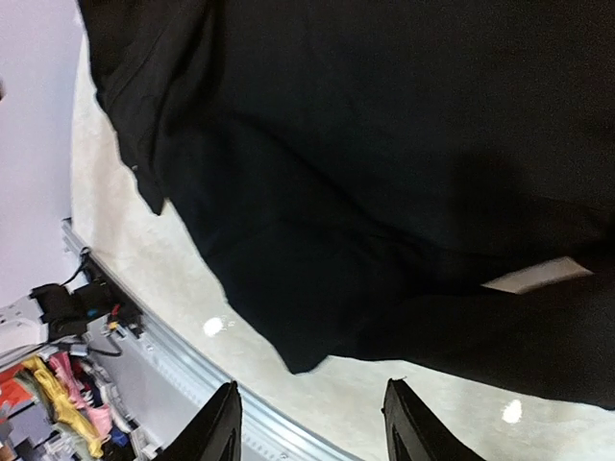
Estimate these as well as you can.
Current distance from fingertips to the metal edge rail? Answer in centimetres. 36.6 cm
